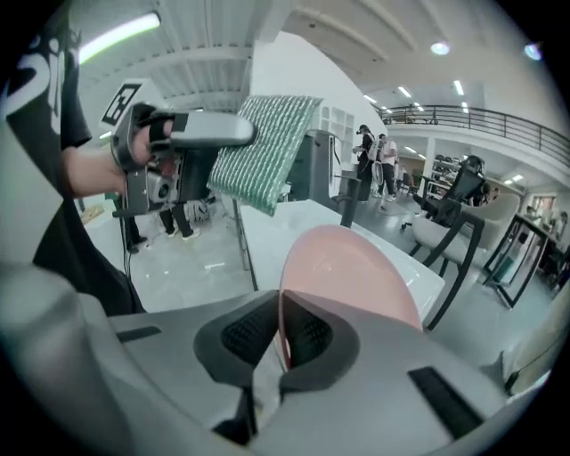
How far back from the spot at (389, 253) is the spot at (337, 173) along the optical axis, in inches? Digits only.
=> 47.8
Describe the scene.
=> A gripper in the foreground holds a pink plate near a white table, while a second gripper on the left, by a person's hand, holds a green and white textured cloth. Behind them is a bright, open indoor space with chairs, tables and several people standing around. An upper level with a railing is visible at the back right.
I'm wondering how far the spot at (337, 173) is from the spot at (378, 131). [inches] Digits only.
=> 113.5
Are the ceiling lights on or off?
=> The ceiling lights are on.
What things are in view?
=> There are two grippers, a pink plate, a green textured cloth, a white table, chairs, people, ceiling lights and a railing.
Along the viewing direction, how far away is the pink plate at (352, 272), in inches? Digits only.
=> 6.1
